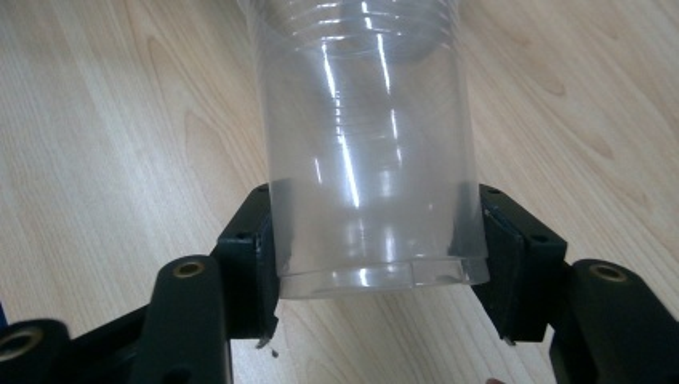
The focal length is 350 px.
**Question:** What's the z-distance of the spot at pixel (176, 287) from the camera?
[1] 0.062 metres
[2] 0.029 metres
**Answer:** 1

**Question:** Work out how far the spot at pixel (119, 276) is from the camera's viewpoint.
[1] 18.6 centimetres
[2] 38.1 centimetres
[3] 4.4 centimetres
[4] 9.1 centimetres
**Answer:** 1

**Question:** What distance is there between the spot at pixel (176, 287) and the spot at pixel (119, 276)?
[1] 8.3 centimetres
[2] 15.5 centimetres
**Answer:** 2

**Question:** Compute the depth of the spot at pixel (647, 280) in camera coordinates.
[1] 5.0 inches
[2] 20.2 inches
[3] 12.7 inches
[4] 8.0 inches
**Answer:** 4

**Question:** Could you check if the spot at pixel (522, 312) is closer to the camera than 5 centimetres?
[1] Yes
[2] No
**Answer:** 2

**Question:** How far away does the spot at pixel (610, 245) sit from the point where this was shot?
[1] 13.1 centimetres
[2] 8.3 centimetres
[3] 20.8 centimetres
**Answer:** 3

